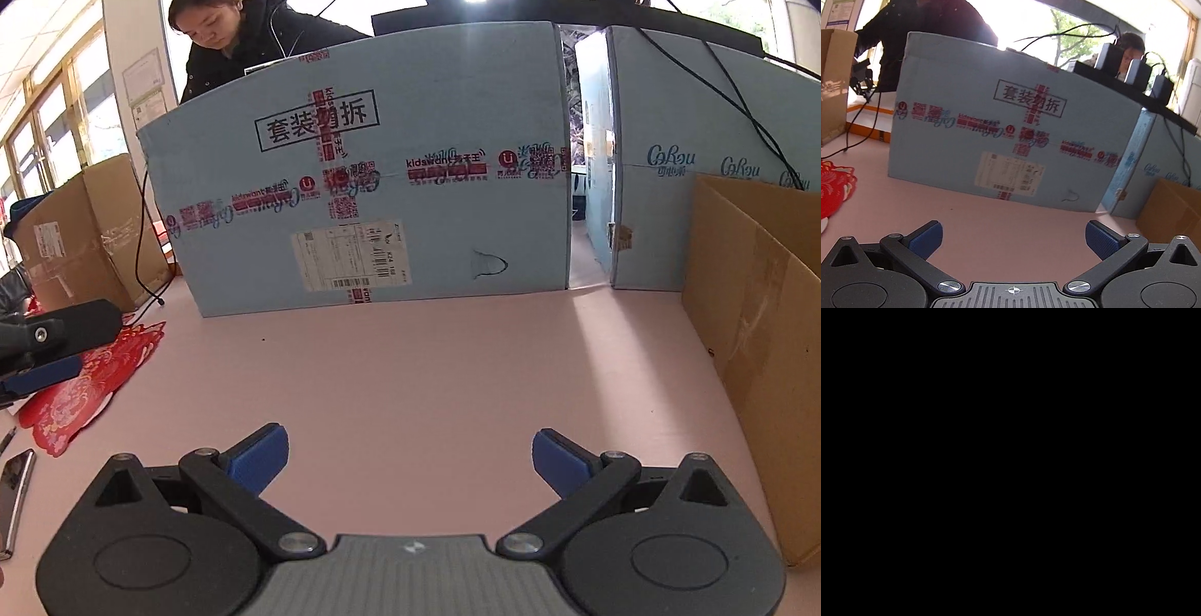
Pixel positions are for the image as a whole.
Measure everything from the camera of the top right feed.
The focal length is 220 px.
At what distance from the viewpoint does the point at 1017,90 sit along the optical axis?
1.221 feet

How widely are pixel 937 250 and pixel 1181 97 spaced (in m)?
2.136

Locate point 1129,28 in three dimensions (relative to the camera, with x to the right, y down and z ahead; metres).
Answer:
(1.919, -2.115, 2.853)

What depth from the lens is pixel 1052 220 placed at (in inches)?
16.85

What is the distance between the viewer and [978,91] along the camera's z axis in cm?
36.4

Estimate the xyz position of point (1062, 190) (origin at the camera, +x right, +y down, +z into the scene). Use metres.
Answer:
(0.110, 0.078, 0.459)

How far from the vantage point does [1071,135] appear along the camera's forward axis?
416mm

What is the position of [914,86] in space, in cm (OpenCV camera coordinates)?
(-16.4, -11.8, 34.1)

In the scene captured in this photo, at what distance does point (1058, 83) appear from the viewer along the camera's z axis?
0.375m

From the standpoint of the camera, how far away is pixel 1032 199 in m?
0.457

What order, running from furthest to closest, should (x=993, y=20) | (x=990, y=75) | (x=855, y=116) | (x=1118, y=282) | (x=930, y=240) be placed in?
(x=993, y=20)
(x=855, y=116)
(x=990, y=75)
(x=930, y=240)
(x=1118, y=282)

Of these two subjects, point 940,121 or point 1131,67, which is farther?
point 1131,67

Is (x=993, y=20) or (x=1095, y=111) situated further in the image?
(x=993, y=20)

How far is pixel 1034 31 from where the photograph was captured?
2.928 metres

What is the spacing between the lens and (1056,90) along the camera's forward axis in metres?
0.380

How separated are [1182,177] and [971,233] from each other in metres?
0.559

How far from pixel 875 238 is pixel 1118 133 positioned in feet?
1.561

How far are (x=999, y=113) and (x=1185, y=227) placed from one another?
43.4 centimetres

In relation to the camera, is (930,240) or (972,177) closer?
(930,240)

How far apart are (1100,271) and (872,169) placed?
46.3 cm

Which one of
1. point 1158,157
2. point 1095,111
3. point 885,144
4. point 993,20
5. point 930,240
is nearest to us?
point 930,240

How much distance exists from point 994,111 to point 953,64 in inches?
4.26

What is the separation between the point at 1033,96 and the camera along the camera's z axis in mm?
380
